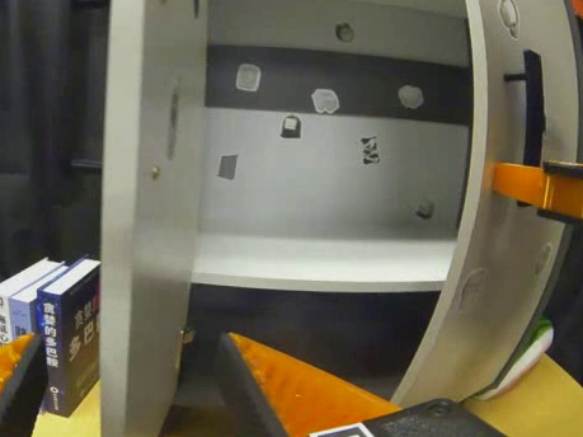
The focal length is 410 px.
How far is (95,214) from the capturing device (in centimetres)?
69.4

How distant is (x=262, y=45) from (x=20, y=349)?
2.102 ft

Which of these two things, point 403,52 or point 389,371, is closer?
point 389,371

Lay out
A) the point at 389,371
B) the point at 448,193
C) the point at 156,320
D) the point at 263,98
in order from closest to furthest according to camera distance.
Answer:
the point at 156,320, the point at 389,371, the point at 263,98, the point at 448,193

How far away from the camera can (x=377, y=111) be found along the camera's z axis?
68.3 cm

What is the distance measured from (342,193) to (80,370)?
1.741 feet

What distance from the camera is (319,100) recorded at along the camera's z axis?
66.4 cm

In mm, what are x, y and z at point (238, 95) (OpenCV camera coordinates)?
(-81, -228, 641)

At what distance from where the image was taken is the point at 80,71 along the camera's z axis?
615mm

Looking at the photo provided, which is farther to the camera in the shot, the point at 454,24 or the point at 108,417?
the point at 454,24

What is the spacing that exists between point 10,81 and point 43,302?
46.8cm

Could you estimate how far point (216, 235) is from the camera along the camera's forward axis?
58.0 cm

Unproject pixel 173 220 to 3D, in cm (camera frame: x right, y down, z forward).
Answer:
(-7.4, 0.2, 25.0)

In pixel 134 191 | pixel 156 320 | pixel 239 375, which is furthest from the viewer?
pixel 156 320

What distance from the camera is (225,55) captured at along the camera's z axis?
2.032 feet

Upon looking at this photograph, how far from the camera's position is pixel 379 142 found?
2.287 feet

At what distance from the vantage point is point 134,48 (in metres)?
0.136

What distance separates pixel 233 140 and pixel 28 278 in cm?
40.5

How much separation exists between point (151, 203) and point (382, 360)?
535mm

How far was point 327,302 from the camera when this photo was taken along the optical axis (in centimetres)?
71.6

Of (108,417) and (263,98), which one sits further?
(263,98)

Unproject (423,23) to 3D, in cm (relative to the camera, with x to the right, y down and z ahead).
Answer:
(28.4, -38.1, 66.2)

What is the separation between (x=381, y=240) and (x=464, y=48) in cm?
44.2
